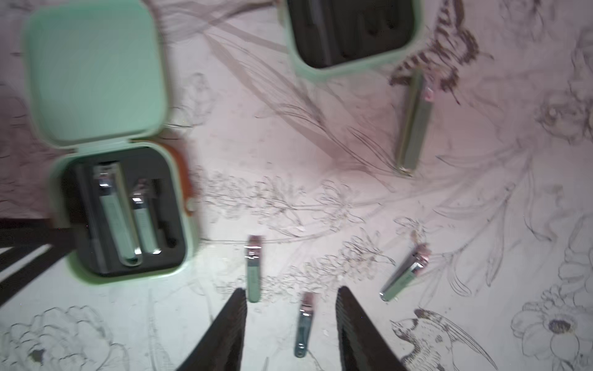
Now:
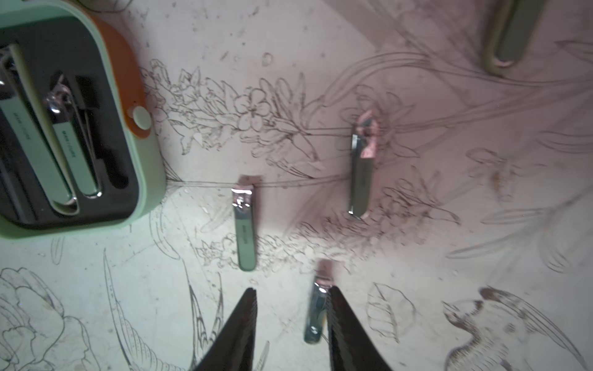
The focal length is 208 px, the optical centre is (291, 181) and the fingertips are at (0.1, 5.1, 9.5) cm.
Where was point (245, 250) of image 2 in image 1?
[253, 288]
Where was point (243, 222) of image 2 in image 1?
[252, 267]
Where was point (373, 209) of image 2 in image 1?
[338, 256]
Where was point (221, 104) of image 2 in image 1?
[239, 191]
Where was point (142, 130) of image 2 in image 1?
[191, 211]
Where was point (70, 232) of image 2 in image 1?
[134, 278]
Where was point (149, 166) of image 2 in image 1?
[193, 234]
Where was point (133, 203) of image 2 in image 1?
[181, 257]
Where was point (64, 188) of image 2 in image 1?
[132, 248]
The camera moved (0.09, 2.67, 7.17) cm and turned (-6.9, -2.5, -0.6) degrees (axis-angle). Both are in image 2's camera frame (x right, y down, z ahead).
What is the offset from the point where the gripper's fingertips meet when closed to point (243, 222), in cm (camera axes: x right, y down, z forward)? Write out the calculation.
In image 1: (252, 267)
Lens distortion: small
Without the rotation = (252, 267) rotated by (6.9, 2.5, 0.6) degrees = (262, 238)
Disparity in x = 262 - 243 = 19 px
Pixels from centre = 262 - 291 = -29 px
Depth = (focal length * move right - pixels from centre * move ahead) / disparity = (208 * 0.09 - (-29) * 7.17) / 19 = (18.72 - (-207.93)) / 19 = 226.65 / 19 = 11.9 cm
Right of the camera ≈ -2.8 cm
Down from the camera ≈ 2.2 cm
From the fingertips = (right, down, depth) - fingertips = (-2.8, 2.2, 11.9) - (0.1, 5.1, 9.5) = (-2.9, -2.9, 2.4) cm
Is that point where the fingertips would close? no
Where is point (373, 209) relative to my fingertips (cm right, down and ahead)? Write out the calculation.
In image 1: (338, 256)
Lens distortion: small
Without the rotation = (338, 256) rotated by (6.9, 2.5, 0.6) degrees = (345, 230)
Disparity in x = 345 - 373 = -28 px
Pixels from centre = 345 - 291 = 54 px
Depth = (focal length * move right - pixels from centre * move ahead) / disparity = (208 * 0.09 - 54 * 7.17) / (-28) = (18.72 - 387.18) / (-28) = -368.46 / (-28) = 13.2 cm
Right of the camera ≈ 5.1 cm
Down from the camera ≈ 1.6 cm
From the fingertips = (right, down, depth) - fingertips = (5.1, 1.6, 13.2) - (0.1, 5.1, 9.5) = (5.0, -3.5, 3.7) cm
Is that point where the fingertips would close? no
